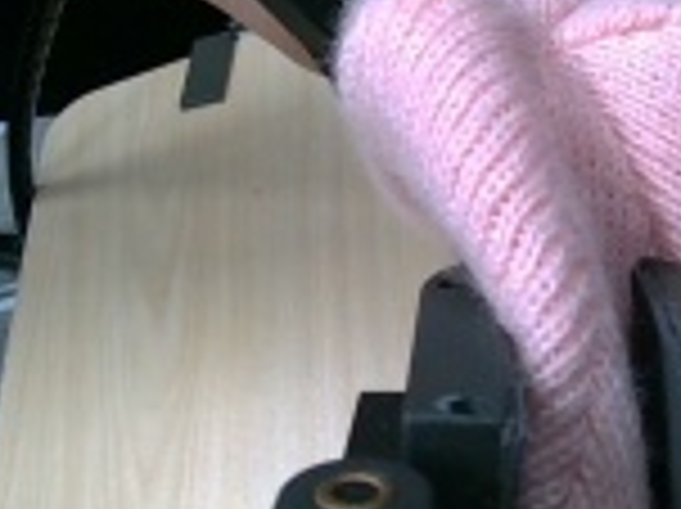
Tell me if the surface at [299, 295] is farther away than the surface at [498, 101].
yep
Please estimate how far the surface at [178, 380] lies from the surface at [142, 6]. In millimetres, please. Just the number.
953
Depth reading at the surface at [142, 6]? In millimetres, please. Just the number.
1230
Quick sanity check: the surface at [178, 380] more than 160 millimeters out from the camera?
yep
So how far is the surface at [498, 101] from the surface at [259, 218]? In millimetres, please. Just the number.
304
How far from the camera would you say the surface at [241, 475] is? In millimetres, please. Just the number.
326
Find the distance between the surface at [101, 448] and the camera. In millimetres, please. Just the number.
357
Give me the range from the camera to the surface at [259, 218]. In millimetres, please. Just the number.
391
